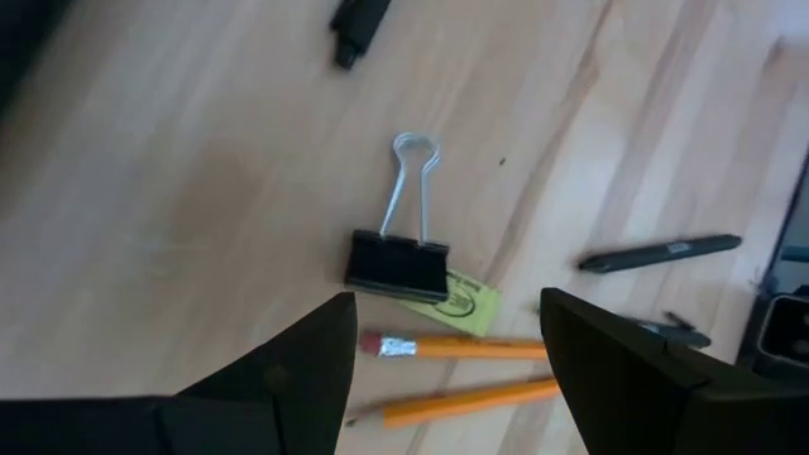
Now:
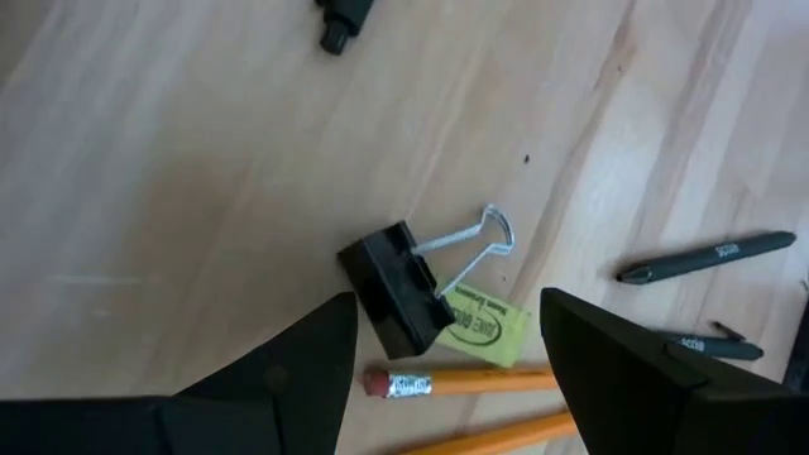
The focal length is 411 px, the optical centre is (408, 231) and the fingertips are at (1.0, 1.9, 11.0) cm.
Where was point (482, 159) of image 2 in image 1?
[464, 162]
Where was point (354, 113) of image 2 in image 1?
[359, 119]
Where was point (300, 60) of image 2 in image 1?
[317, 74]
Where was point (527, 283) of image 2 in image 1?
[501, 268]
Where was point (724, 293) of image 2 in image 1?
[678, 287]
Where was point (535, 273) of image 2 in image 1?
[507, 260]
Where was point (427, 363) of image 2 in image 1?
[412, 329]
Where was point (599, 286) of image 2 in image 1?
[564, 273]
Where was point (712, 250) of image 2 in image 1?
[665, 248]
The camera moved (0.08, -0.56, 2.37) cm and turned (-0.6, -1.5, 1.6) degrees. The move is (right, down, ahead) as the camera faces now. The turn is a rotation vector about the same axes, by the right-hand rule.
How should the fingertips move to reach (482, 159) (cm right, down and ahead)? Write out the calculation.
In image 1: (464, 162)
Lens distortion: small
Without the rotation = (464, 162) rotated by (0.6, 1.5, -1.6) degrees = (473, 156)
Parallax in x = 473 - 482 = -9 px, too small to triangulate
Estimated depth ~ 12.9 cm
Right of the camera = (x - centre x) * depth / focal length = (482 - 408) * 12.9 / 411 = 2.3 cm
Down from the camera = (y - centre y) * depth / focal length = (159 - 231) * 12.9 / 411 = -2.3 cm
From the fingertips = (right, down, depth) - fingertips = (2.3, -2.3, 12.9) - (1.0, 1.9, 11.0) = (1.3, -4.2, 1.9) cm
Would closing now pinch that exact spot? no
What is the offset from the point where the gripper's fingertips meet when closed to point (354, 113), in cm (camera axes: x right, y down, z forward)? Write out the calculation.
In image 1: (359, 119)
Lens distortion: small
Without the rotation = (359, 119) rotated by (0.6, 1.5, -1.6) degrees = (367, 116)
Parallax in x = 367 - 354 = 13 px
Pixels from centre = 367 - 408 = -41 px
Depth = (focal length * move right - pixels from centre * move ahead) / parallax = (411 * 0.08 - (-41) * 2.37) / 13 = (32.88 - (-97.17)) / 13 = 130.05 / 13 = 10.0 cm
Right of the camera = (x - centre x) * depth / focal length = (354 - 408) * 10.0 / 411 = -1.3 cm
Down from the camera = (y - centre y) * depth / focal length = (113 - 231) * 10.0 / 411 = -2.9 cm
From the fingertips = (right, down, depth) - fingertips = (-1.3, -2.9, 10.0) - (1.0, 1.9, 11.0) = (-2.3, -4.8, -1.0) cm
Would closing now pinch that exact spot? no
